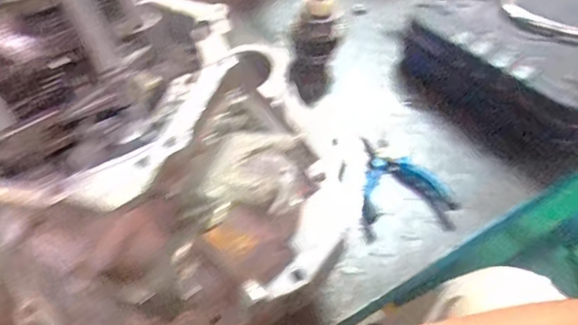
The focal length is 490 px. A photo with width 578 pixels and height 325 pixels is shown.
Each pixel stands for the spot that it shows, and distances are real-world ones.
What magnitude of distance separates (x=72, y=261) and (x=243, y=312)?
138 millimetres

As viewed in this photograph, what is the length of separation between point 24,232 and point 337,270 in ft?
1.00

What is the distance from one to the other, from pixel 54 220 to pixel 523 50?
0.58 meters

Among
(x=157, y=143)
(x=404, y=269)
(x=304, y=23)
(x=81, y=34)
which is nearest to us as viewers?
(x=81, y=34)

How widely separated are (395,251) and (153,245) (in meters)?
0.28

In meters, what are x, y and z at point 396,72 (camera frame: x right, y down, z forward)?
(0.150, -0.126, 0.706)

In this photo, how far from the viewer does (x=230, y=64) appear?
13.20 inches

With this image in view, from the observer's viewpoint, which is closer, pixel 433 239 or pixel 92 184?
pixel 92 184

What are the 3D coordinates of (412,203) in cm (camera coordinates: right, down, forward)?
(14.0, 4.7, 57.0)

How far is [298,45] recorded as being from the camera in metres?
0.67

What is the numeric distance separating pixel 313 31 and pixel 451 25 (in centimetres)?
17.6

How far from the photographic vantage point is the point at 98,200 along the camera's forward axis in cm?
27.4

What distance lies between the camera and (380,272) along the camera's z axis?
19.90 inches

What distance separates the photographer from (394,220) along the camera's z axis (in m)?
0.55

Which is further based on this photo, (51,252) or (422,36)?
(422,36)

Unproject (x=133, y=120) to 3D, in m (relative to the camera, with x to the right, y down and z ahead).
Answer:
(-0.105, -0.028, 0.327)

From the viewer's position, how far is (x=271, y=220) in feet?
1.31

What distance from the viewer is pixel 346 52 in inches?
29.82

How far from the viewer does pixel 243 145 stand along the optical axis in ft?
0.96

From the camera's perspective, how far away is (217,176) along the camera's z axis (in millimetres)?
271

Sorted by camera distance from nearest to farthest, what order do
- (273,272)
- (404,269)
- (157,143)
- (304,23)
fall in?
(157,143) → (273,272) → (404,269) → (304,23)

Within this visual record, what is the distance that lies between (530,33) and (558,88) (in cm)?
10.8

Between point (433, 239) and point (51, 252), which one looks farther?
point (433, 239)
